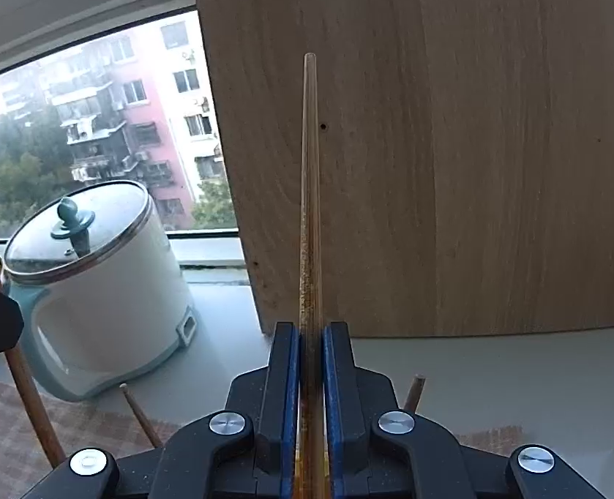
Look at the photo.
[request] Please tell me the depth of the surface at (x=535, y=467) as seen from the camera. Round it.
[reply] 6 cm
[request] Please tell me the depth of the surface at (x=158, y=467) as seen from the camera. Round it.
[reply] 7 cm
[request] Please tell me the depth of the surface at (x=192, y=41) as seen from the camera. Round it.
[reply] 43 cm
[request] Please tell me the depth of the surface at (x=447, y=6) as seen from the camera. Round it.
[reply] 27 cm
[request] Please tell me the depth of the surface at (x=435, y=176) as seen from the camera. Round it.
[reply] 34 cm
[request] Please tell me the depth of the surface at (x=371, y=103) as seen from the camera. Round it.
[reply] 32 cm
